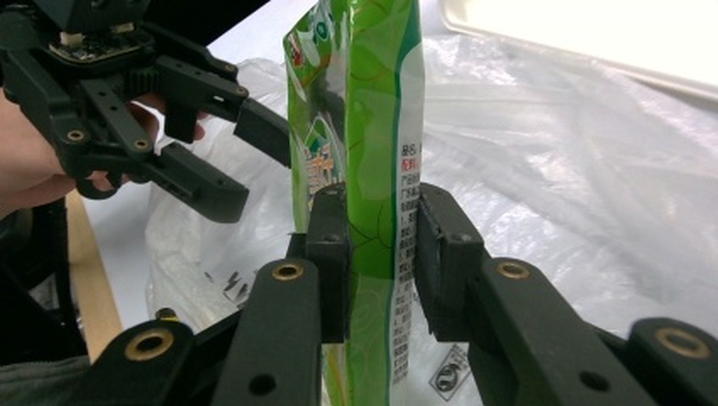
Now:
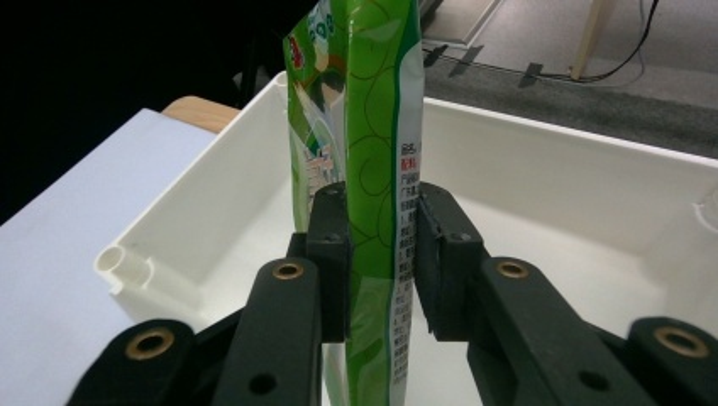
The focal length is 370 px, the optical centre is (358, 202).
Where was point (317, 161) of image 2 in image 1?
moved
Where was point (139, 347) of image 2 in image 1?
on the gripper
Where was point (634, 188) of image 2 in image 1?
out of view
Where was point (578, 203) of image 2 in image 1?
out of view
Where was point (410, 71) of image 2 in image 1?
moved
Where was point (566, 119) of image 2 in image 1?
out of view
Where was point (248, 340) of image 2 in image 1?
on the gripper
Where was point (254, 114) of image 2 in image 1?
out of view
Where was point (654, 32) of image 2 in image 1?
out of view
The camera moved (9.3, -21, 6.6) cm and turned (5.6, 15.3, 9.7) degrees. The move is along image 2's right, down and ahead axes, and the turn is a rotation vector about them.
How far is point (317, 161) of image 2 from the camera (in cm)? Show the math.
In image 1: it moved, so can't triangulate
Depth by eye ~ 13.3 cm
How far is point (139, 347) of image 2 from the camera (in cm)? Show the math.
In image 1: it moves with the camera, so can't triangulate
Depth by eye ~ 5.6 cm
